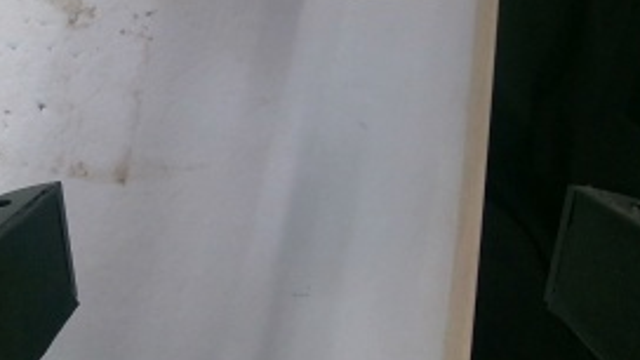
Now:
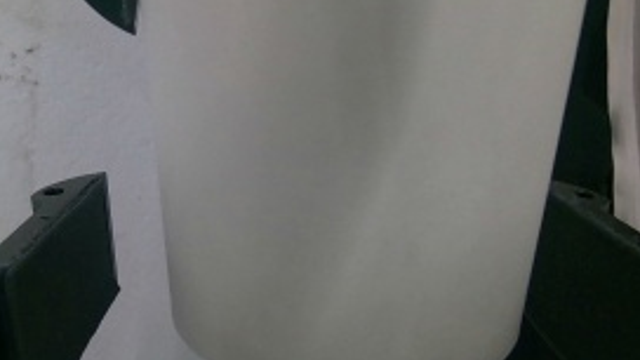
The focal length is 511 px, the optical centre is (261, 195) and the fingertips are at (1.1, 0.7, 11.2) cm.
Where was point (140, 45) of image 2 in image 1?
[236, 17]
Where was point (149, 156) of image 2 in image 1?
[234, 104]
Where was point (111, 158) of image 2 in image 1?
[204, 102]
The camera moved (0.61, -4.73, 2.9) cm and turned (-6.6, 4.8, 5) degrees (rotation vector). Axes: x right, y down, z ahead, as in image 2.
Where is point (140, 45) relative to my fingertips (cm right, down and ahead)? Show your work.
Match in image 1: (236, 17)
Lens distortion: small
With the camera's turn undone = (236, 17) rotated by (6.6, -4.8, -5) degrees = (171, -49)
Shift in y = -49 - 45 = -94 px
Pixels from centre = -49 - 195 = -244 px
Depth = (focal length × move down - pixels from centre × move ahead) / shift = (511 × (-4.73) - (-244) × 2.9) / (-94) = (-2417.03 - (-707.6)) / (-94) = -1709.43 / (-94) = 18.2 cm
Right of the camera = (x - centre x) × depth / focal length = (140 - 261) × 18.2 / 511 = -4.3 cm
Down from the camera = (y - centre y) × depth / focal length = (45 - 195) × 18.2 / 511 = -5.3 cm
Offset = (right, down, depth) - fingertips = (-4.3, -5.3, 18.2) - (1.1, 0.7, 11.2) = (-5.4, -6.0, 7.0) cm
Would the fingertips close on that exact spot? no
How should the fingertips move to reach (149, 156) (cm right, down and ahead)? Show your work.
Match in image 1: (234, 104)
Lens distortion: small
With the camera's turn undone = (234, 104) rotated by (6.6, -4.8, -5) degrees = (179, 45)
Shift in y = 45 - 156 = -111 px
Pixels from centre = 45 - 195 = -150 px
Depth = (focal length × move down - pixels from centre × move ahead) / shift = (511 × (-4.73) - (-150) × 2.9) / (-111) = (-2417.03 - (-435)) / (-111) = -1982.03 / (-111) = 17.9 cm
Right of the camera = (x - centre x) × depth / focal length = (149 - 261) × 17.9 / 511 = -3.9 cm
Down from the camera = (y - centre y) × depth / focal length = (156 - 195) × 17.9 / 511 = -1.4 cm
Offset = (right, down, depth) - fingertips = (-3.9, -1.4, 17.9) - (1.1, 0.7, 11.2) = (-5.0, -2.1, 6.7) cm
Would the fingertips close on that exact spot? no
